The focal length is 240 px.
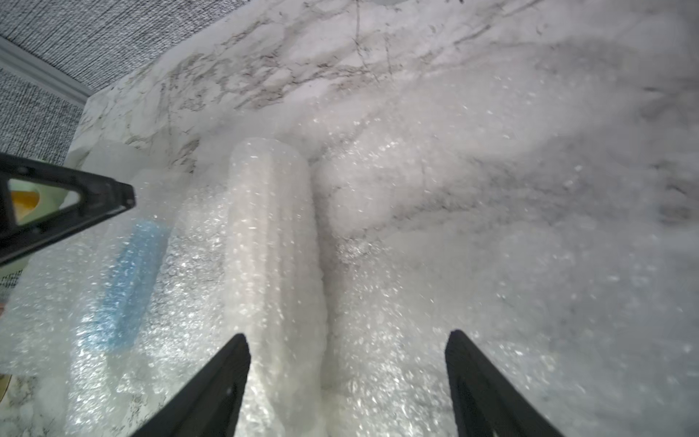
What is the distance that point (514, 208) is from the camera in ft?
0.580

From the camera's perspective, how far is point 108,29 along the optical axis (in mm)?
487

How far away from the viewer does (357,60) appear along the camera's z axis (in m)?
0.288

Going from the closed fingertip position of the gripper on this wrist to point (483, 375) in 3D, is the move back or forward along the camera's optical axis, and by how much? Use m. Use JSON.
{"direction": "back", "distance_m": 0.024}

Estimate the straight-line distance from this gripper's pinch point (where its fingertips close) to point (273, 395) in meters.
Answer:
0.078

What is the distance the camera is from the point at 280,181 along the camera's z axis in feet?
0.649

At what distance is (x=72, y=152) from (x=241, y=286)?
73.0cm

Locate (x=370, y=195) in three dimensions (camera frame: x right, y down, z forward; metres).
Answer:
(0.028, -0.014, 0.227)

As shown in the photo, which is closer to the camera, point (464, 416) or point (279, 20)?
point (464, 416)

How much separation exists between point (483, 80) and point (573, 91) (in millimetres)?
63

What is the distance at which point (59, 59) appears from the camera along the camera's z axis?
21.63 inches

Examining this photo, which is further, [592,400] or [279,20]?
[279,20]

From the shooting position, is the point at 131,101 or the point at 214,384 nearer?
the point at 214,384

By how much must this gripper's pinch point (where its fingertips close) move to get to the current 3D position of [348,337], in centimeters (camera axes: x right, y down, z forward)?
(0.6, 4.4, 10.3)

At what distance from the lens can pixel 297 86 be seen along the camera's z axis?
12.63 inches

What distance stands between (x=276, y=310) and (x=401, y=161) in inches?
6.14

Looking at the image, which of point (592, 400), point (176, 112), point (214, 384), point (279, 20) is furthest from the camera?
point (176, 112)

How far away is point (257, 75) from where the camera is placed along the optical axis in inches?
14.44

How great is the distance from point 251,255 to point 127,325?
0.189m

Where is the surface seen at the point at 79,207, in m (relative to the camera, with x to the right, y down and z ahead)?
(-0.150, -0.002, 0.141)

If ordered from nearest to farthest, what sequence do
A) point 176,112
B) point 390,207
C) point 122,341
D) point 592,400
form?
point 592,400 < point 390,207 < point 122,341 < point 176,112

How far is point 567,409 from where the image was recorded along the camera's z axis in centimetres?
13.7

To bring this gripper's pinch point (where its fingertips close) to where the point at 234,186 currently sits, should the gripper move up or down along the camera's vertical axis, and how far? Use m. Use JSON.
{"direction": "up", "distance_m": 0.069}

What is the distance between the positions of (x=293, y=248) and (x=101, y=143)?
613 mm

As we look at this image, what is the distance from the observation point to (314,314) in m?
0.181

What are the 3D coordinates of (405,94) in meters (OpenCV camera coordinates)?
(0.065, -0.110, 0.246)

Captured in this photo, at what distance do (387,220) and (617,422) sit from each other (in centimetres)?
16.5
